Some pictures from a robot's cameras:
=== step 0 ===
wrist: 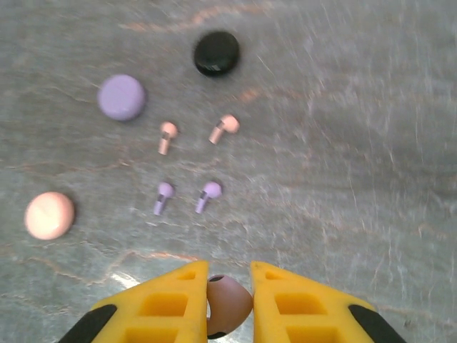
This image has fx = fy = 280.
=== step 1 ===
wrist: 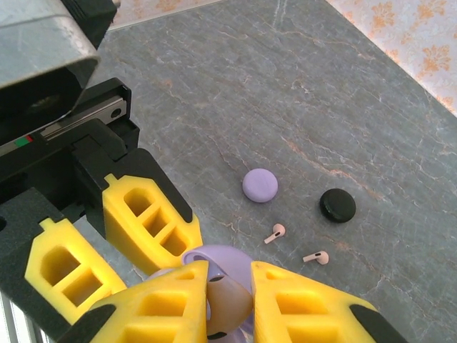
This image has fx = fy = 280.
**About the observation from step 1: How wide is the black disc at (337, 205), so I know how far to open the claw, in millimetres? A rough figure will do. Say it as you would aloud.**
forty-nine millimetres

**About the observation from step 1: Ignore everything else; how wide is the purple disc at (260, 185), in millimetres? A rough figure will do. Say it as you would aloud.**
fifty millimetres

